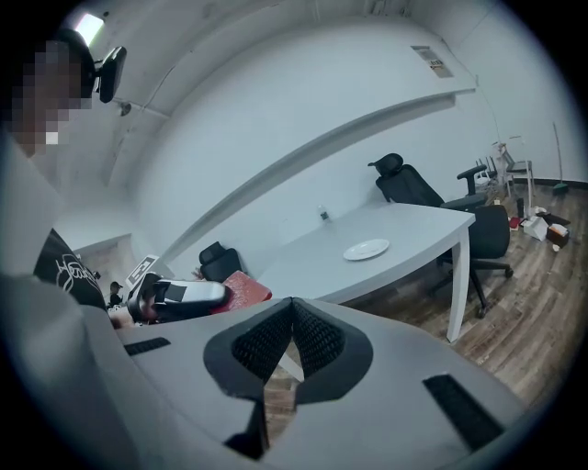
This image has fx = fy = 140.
**Question:** From where the camera is, is the spot at (x=273, y=181) the more distant one compared to the white plate at pixel (x=367, y=248)?
**Answer:** Yes.

**Question:** From where the camera is, is the spot at (x=392, y=325) the more distant one compared to the spot at (x=275, y=180)?
**Answer:** No.

**Question:** From where the camera is, is the spot at (x=348, y=316) the more distant one compared to the spot at (x=342, y=150)?
**Answer:** No.

**Question:** From where the camera is, is the spot at (x=321, y=240) the more distant one compared to the spot at (x=238, y=162)?
**Answer:** No.

